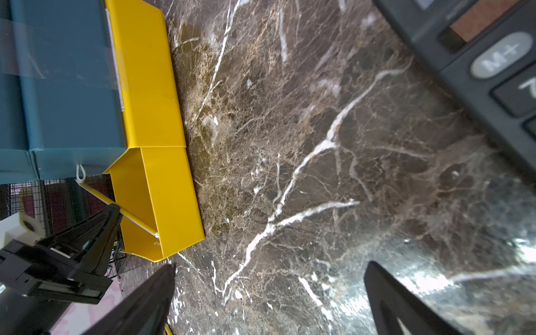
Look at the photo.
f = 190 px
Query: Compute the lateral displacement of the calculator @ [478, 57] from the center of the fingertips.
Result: 9.0 centimetres right.
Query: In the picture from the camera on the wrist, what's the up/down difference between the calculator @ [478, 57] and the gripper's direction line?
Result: 9.1 centimetres up.
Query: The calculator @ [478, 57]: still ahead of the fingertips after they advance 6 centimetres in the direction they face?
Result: No.
